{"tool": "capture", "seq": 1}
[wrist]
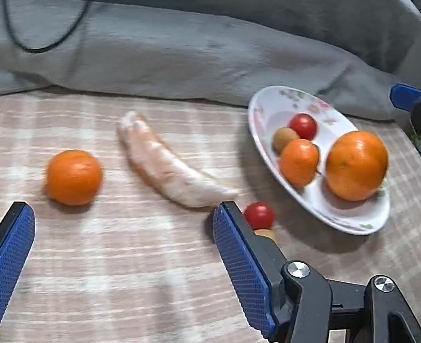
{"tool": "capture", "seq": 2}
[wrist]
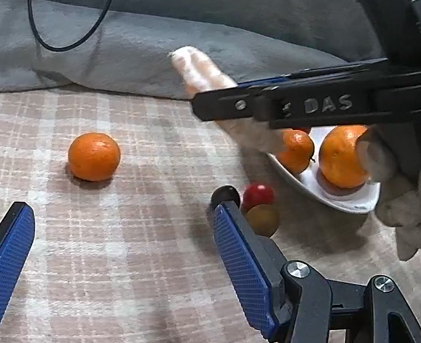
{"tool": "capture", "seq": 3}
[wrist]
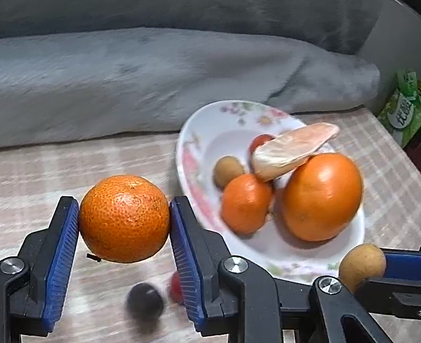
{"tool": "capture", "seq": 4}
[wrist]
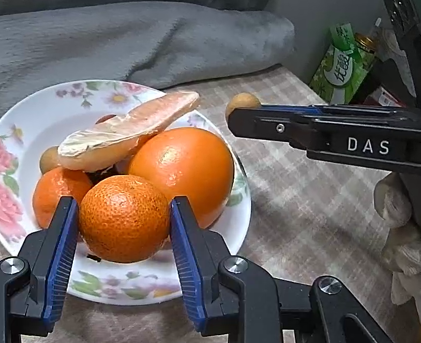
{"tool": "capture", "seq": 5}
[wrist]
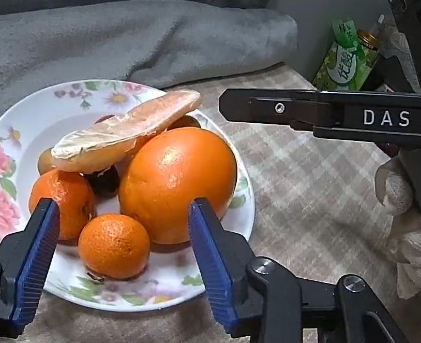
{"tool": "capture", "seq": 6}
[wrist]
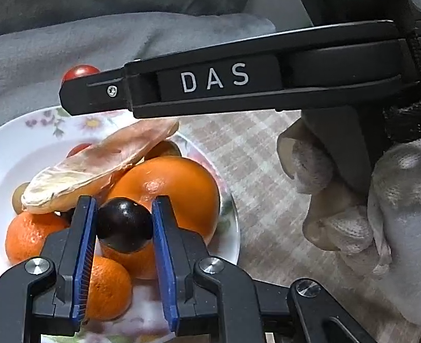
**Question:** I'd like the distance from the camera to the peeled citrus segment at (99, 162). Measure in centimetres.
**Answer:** Approx. 16.4 centimetres

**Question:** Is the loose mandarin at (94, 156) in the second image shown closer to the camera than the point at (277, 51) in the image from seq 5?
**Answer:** Yes

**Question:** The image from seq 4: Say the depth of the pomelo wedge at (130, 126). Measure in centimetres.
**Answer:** Approx. 18.3 centimetres

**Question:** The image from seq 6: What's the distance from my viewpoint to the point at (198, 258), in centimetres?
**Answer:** Approx. 9.2 centimetres

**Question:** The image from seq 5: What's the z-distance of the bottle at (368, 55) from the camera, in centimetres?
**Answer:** Approx. 68.6 centimetres

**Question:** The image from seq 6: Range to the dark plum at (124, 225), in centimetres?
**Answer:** Approx. 11.1 centimetres

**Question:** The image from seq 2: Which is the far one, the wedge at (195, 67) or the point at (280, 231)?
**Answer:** The point at (280, 231)

